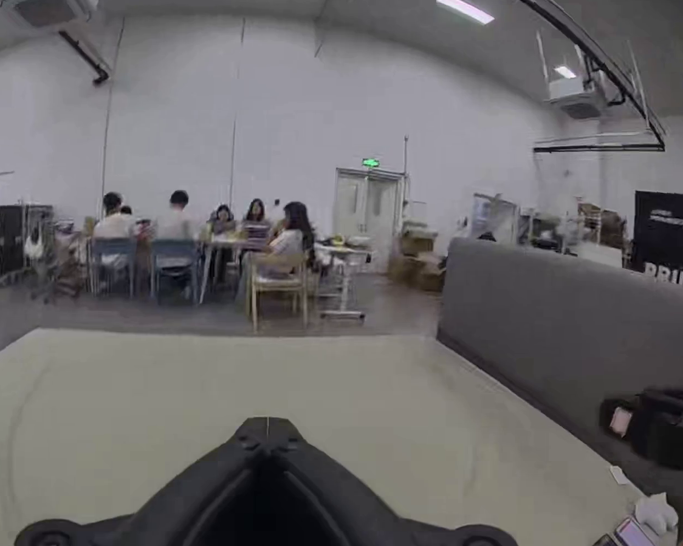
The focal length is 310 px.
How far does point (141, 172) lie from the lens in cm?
494.3

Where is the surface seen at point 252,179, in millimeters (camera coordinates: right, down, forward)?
(-1674, -1839, 5708)

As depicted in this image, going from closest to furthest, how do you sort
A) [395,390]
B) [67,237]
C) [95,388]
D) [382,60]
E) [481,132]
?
[95,388] → [395,390] → [67,237] → [382,60] → [481,132]

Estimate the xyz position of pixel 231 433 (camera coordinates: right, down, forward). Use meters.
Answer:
(-0.261, 0.405, 0.678)

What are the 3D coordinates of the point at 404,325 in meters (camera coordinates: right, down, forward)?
(0.729, 0.583, 3.508)

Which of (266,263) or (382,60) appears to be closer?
(266,263)

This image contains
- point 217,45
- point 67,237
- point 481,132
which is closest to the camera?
point 67,237

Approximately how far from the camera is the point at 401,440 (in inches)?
29.53

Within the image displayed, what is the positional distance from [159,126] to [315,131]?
312.4 centimetres

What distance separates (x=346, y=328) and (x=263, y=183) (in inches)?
150.03

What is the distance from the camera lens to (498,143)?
7.57 m

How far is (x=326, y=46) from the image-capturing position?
18.652 ft

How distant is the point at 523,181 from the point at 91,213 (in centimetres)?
1086.6

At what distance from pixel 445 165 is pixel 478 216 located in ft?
5.25

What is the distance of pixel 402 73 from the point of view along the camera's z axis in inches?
249.87

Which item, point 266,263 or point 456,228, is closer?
point 266,263

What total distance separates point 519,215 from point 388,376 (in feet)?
29.38

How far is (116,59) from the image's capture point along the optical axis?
4252 mm

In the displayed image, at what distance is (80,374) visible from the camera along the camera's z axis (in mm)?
745

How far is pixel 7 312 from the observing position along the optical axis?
6.583ft

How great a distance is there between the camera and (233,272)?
467.9cm

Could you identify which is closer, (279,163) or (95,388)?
(95,388)

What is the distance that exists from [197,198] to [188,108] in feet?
6.09
